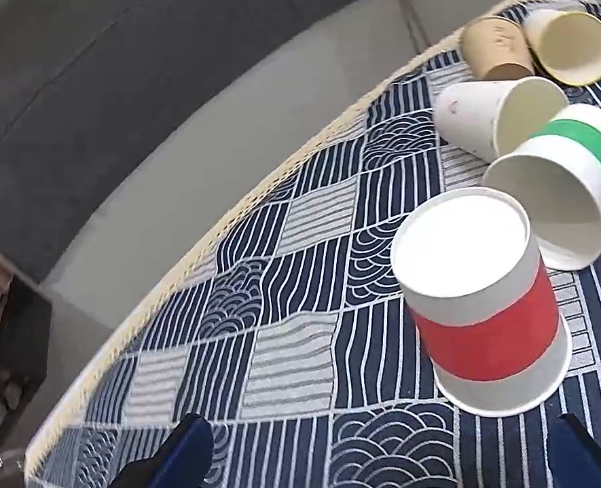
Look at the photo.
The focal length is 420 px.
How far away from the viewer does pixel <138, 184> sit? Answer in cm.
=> approximately 94.4 cm
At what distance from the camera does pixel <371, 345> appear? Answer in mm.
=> approximately 241 mm
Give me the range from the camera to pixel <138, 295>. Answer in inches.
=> approximately 40.8 in
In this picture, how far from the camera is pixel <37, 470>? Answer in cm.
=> approximately 37.9 cm
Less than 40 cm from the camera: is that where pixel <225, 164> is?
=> nope
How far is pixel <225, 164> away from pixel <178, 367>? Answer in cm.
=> approximately 75.2 cm
